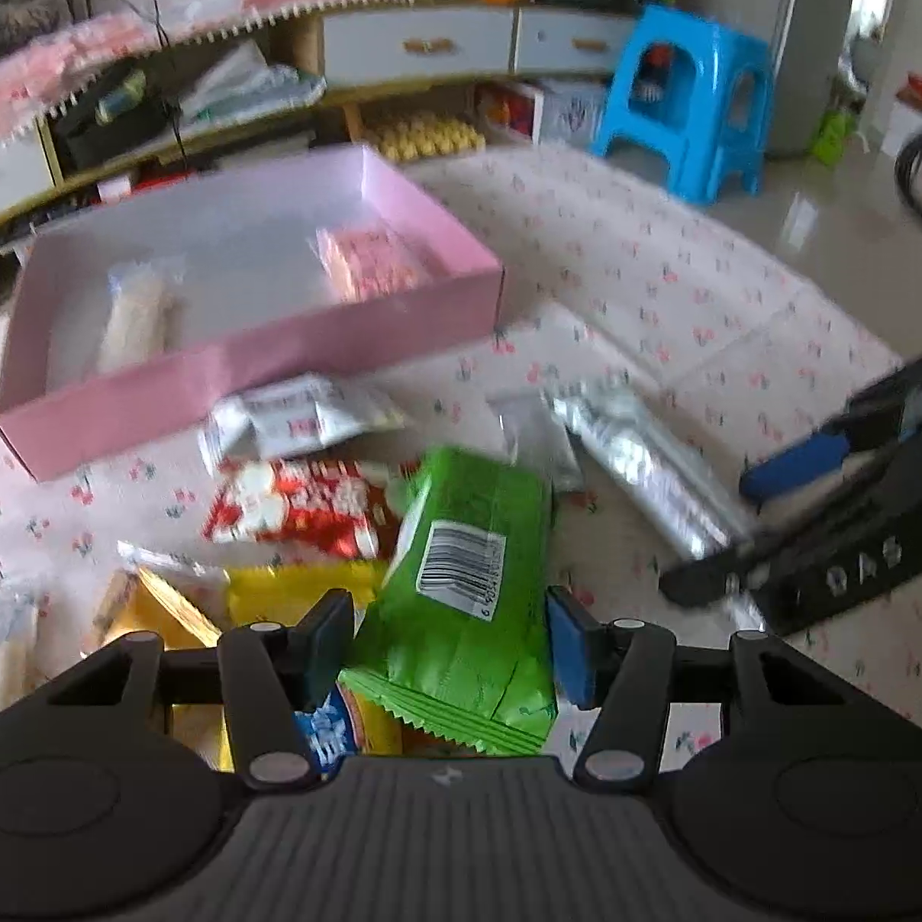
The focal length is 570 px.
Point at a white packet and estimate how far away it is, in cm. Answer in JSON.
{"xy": [299, 416], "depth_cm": 21.1}
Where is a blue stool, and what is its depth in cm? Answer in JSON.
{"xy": [689, 127], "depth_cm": 106.5}
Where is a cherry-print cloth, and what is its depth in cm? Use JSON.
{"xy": [622, 282], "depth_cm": 34.7}
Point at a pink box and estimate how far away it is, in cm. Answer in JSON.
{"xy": [78, 416], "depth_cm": 21.1}
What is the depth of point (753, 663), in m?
0.080
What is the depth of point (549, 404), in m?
0.256
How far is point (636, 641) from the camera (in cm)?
9.5
